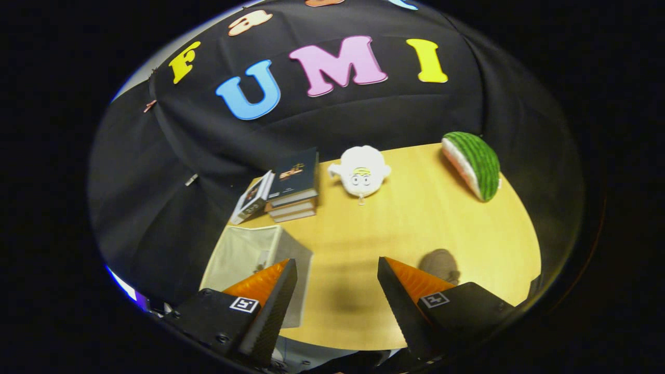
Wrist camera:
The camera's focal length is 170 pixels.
How far do you reckon the pale grey fabric storage box near (250, 254) is from the pale wooden counter near (415, 223)?
=> 487 mm.
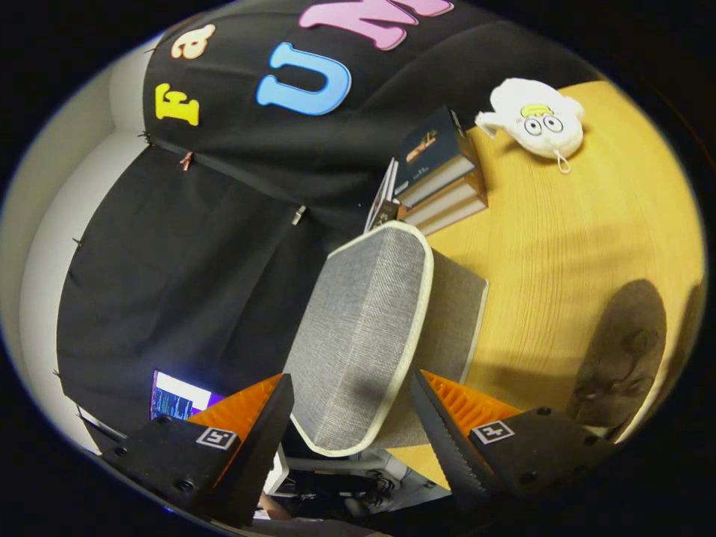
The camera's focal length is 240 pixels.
How far do you reckon the point at (172, 161) is from the lit screen near (176, 397)?
=> 1509 mm.
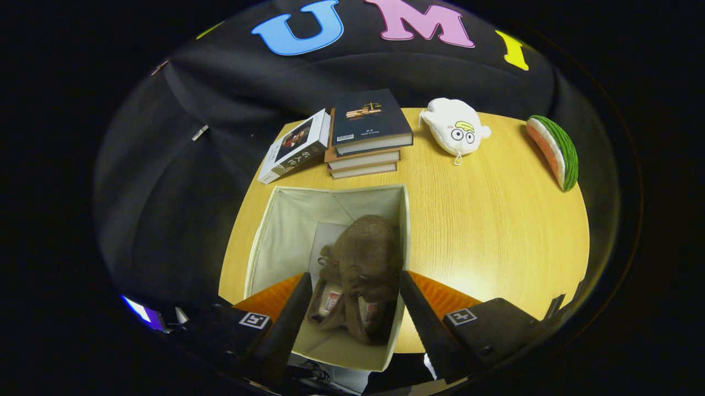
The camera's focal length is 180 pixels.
How far do you reckon the white plush toy near (454, 129) is from the open cream fabric storage box near (275, 231)?
=> 443 mm.
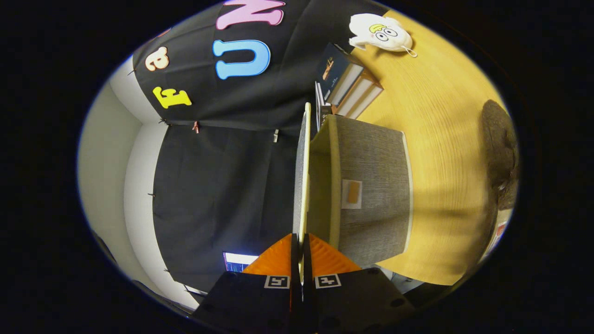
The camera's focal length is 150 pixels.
How far do you reckon the small lit screen near (239, 261) is from the storage box near (371, 195)?
=> 1057 mm.
